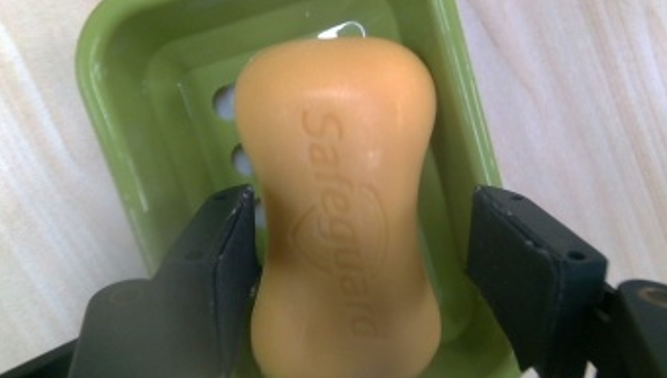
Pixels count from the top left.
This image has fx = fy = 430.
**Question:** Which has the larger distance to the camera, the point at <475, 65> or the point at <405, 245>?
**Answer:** The point at <475, 65>.

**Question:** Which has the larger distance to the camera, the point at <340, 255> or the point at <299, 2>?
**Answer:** The point at <299, 2>.

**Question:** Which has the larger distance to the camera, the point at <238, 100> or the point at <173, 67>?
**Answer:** The point at <173, 67>.

